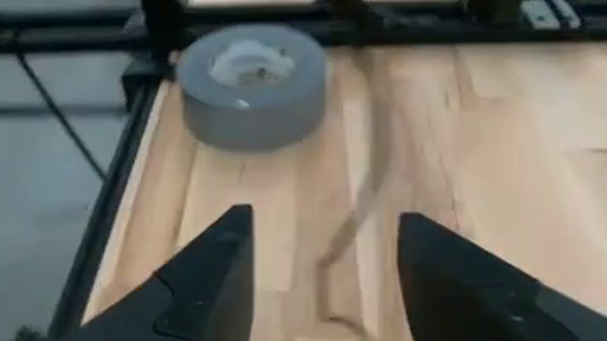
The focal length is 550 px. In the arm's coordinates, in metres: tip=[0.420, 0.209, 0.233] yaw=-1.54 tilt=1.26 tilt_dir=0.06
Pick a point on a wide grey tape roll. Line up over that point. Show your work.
Wide grey tape roll: pixel (251, 71)
Where the gripper would land: below the picture
Error right in the picture ≈ -0.055 m
Error up in the picture ≈ 0.387 m
Picture right, in the arm's axes = (cos(yaw), sin(yaw)) = (cos(-1.54), sin(-1.54)) = (0.031, -1.000)
Picture up, in the arm's axes = (-sin(yaw), cos(yaw)) = (1.000, 0.031)
Move = error right × picture right + error up × picture up = -0.055 × (0.031, -1.000) + 0.387 × (1.000, 0.031) = (0.385, 0.067) m
Target = tip + move = (0.420, 0.209) + (0.385, 0.067) = (0.805, 0.276) m
Distance to move = √(0.385² + 0.067²) = 0.391 m
Lined up before moving (within 0.02 m)? 0.391 ≥ 0.02, so no
